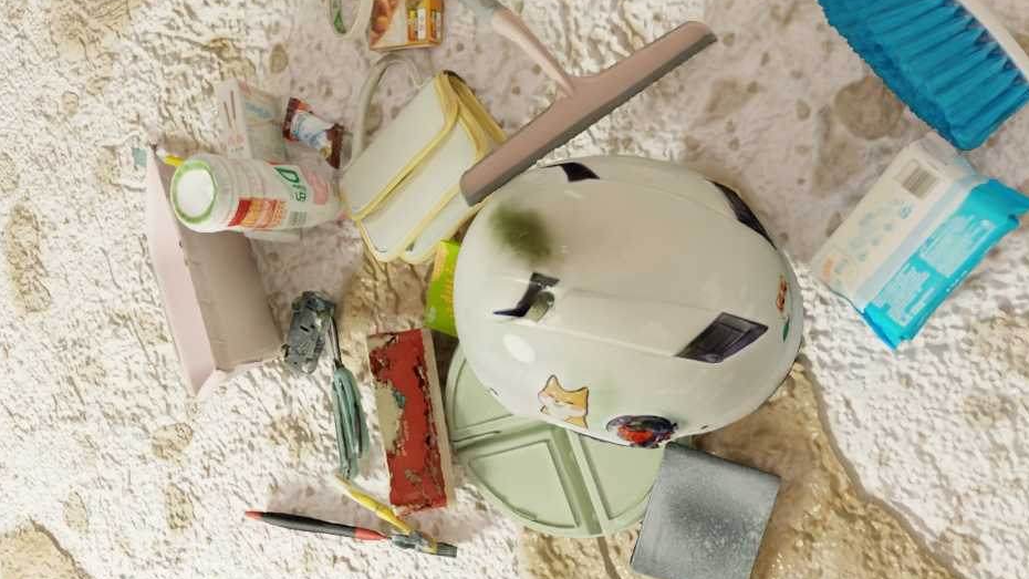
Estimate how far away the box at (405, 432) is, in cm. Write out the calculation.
Edges: (399, 331), (425, 510)
True size ~ 16.8 cm
Size in the image = sqrt((425 - 399)**2 + (510 - 331)**2) = 181 px
Focal length ~ 1020 px
Distance = focal length * true size / size in the image = 1020 * 16.8 / 181 = 94.7 cm
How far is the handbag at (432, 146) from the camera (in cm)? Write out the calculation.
Edges: (451, 71), (381, 261)
True size ~ 19.1 cm
Size in the image = sqrt((451 - 381)**2 + (261 - 71)**2) = 202 px
Distance = focal length * true size / size in the image = 1020 * 19.1 / 202 = 96.4 cm
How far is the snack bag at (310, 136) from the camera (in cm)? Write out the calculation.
Edges: (290, 98), (338, 168)
True size ~ 8.6 cm
Size in the image = sqrt((338 - 290)**2 + (168 - 98)**2) = 85 px
Distance = focal length * true size / size in the image = 1020 * 8.6 / 85 = 103.2 cm
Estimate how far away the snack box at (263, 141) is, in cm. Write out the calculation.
Edges: (242, 81), (268, 241)
True size ~ 16.4 cm
Size in the image = sqrt((268 - 242)**2 + (241 - 81)**2) = 162 px
Distance = focal length * true size / size in the image = 1020 * 16.4 / 162 = 103.3 cm
